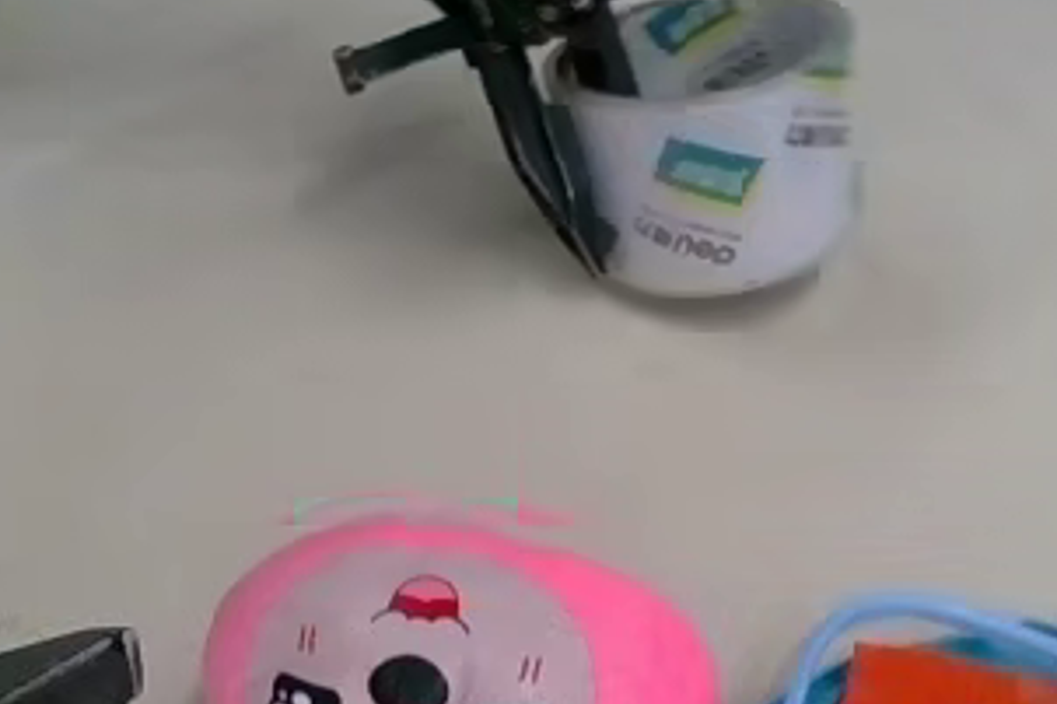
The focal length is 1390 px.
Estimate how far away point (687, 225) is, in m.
0.382
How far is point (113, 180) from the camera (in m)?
0.443
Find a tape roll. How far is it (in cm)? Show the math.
Location: (722, 169)
Opposite edges: (585, 157), (853, 129)
Apparent size = √((853 − 585)² + (157 − 129)²) = 269 px
Real size ≈ 7.4 cm
Distance from the camera = focal length × real size / apparent size = 1390 × 7.4 / 269 = 38.2 cm
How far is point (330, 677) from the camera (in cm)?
23.8
